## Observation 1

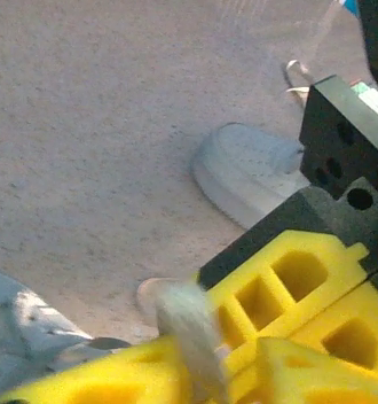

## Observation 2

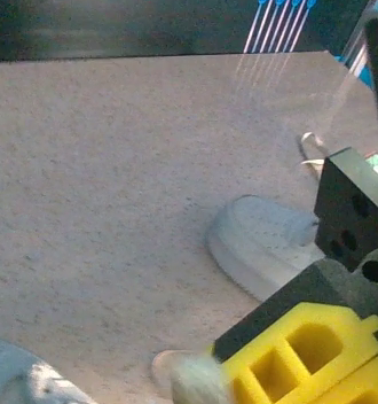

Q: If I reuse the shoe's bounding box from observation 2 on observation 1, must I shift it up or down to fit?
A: up
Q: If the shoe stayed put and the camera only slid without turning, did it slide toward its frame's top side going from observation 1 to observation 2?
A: yes
